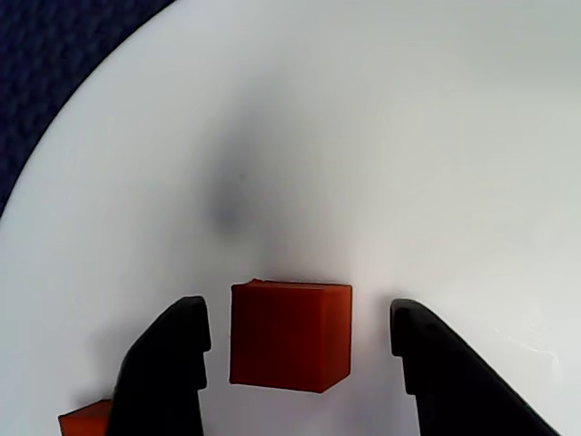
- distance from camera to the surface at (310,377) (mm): 86
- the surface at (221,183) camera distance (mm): 111
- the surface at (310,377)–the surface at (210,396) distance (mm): 35
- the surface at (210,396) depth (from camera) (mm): 107
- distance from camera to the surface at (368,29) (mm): 106
